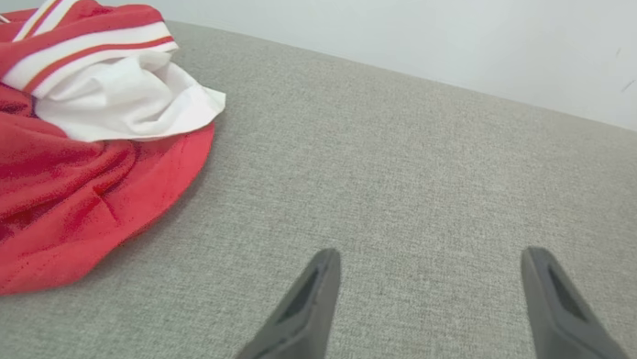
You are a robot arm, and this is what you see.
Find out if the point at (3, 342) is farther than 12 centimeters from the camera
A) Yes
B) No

A

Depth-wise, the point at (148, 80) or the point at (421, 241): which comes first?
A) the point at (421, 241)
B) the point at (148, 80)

A

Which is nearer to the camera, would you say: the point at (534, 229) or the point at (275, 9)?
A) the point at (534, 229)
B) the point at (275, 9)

A

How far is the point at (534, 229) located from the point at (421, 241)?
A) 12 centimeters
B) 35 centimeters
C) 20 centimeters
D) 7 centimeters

D

